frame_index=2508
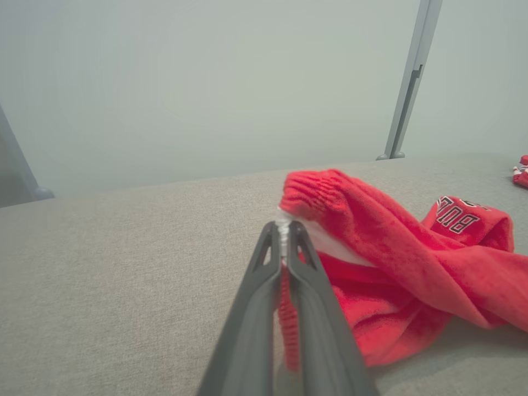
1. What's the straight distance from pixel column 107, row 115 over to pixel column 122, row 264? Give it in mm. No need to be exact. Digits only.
482
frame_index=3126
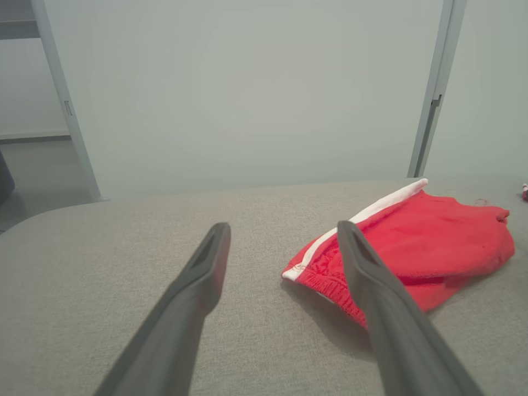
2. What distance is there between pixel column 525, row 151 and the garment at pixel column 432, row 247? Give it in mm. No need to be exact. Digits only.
1015
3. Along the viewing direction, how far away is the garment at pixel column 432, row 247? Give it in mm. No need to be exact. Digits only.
270
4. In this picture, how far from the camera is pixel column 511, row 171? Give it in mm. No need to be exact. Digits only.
918
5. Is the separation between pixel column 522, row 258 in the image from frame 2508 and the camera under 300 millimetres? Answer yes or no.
yes
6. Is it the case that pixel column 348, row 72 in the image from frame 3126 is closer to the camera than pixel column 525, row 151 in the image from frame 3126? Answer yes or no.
yes
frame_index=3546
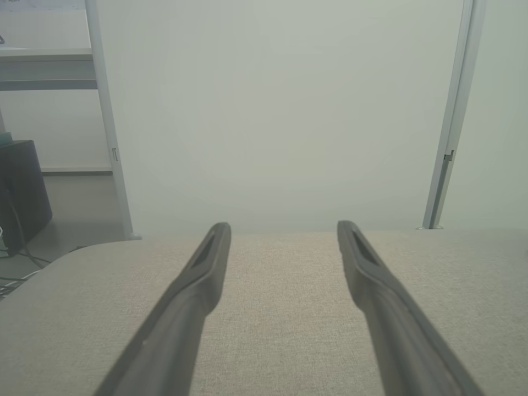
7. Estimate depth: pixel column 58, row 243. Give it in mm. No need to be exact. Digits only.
1519
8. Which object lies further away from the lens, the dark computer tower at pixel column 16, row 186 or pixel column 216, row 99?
dark computer tower at pixel column 16, row 186
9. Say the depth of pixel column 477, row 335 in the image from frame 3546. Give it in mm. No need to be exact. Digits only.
269
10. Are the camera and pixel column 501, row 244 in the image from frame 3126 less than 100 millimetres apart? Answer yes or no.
no
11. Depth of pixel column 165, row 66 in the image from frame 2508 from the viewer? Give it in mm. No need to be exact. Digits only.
608
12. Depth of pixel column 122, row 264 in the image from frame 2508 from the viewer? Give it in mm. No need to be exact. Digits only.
271
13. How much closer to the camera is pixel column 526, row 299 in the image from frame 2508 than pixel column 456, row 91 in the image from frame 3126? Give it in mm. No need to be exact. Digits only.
613
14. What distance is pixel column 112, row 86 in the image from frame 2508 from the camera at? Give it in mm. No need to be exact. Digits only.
605
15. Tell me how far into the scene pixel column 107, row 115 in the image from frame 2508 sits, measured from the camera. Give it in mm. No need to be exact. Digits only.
630
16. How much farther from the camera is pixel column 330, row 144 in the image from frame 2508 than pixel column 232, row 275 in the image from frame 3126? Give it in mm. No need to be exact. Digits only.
502
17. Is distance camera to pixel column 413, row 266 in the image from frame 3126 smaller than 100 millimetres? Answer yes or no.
no
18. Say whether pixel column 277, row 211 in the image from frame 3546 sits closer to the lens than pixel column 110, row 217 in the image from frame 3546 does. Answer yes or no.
yes
